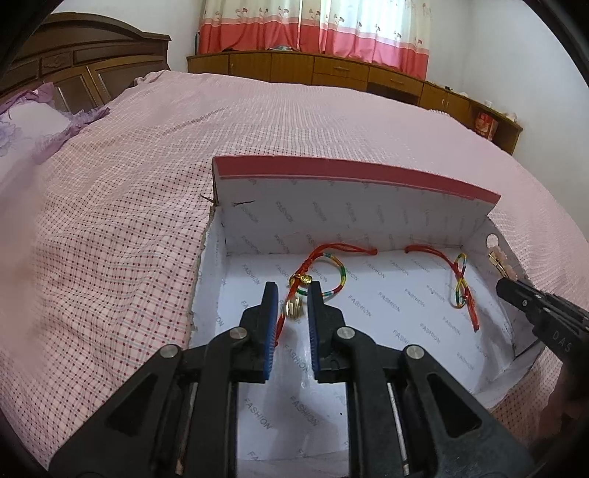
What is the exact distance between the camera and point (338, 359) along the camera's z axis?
0.223 feet

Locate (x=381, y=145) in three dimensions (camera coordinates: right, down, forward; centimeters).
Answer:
(17.7, -17.7, 39.8)

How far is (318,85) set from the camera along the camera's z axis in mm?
1690

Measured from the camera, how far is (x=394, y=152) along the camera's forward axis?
380mm

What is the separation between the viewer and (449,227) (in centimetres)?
19.3

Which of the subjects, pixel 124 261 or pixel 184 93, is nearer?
pixel 124 261

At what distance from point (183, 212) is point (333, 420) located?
211mm

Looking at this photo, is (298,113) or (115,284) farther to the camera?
(298,113)

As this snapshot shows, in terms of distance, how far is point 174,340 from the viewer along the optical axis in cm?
11.8

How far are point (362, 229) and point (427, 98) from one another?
2.399m

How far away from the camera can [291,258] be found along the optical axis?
0.189m

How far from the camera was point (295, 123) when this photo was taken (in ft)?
1.447

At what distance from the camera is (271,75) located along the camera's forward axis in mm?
1624

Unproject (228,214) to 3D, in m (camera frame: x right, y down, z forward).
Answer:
(-0.045, -0.015, 0.159)

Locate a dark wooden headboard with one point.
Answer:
[92,66]

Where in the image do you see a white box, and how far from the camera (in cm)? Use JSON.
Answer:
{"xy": [368, 191], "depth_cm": 15.8}

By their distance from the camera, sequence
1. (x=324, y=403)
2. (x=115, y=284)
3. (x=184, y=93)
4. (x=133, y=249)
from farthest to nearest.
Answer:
1. (x=184, y=93)
2. (x=133, y=249)
3. (x=115, y=284)
4. (x=324, y=403)

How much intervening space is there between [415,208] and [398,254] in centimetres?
5.2

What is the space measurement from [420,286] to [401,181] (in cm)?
9.4

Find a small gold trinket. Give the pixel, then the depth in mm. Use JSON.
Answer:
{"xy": [293, 308], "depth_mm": 151}
